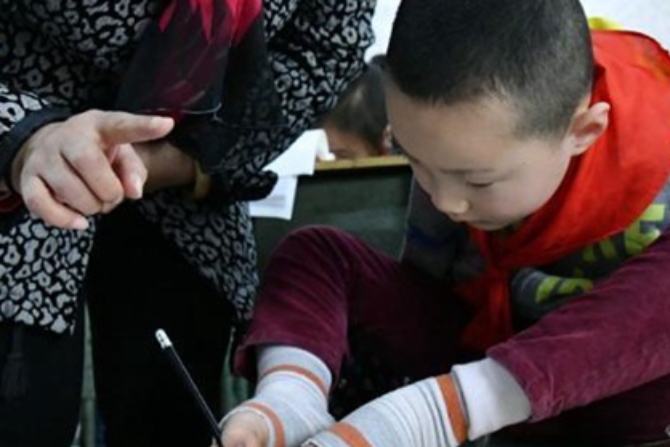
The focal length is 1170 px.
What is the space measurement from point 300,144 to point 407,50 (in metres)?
0.93

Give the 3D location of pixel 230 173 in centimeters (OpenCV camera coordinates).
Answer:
(-10, -5, 116)

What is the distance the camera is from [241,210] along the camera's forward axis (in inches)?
50.3

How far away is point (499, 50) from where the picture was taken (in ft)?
3.30

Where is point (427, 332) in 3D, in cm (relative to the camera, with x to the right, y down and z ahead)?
(10, 12, 125)

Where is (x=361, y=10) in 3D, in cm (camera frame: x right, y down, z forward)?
(3, -22, 123)

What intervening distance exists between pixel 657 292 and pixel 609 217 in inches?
6.6

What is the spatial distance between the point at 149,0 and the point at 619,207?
1.56 ft

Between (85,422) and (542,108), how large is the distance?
1768 mm

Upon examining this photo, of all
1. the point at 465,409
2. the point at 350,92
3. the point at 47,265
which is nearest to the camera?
the point at 465,409

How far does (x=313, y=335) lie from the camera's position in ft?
3.52

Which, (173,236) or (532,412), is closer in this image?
(532,412)

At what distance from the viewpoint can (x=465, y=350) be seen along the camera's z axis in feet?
4.10

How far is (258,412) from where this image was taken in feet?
3.01

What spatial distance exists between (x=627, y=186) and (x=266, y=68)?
0.36 metres

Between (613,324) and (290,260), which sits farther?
(290,260)

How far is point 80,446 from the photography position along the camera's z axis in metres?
2.62

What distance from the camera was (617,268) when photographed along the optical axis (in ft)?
3.45

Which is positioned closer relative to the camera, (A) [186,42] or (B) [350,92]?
(A) [186,42]

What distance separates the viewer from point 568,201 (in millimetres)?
1084

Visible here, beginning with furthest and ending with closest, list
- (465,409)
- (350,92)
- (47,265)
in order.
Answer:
(350,92) → (47,265) → (465,409)

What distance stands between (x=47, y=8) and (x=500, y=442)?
605mm

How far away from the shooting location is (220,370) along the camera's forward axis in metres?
1.30
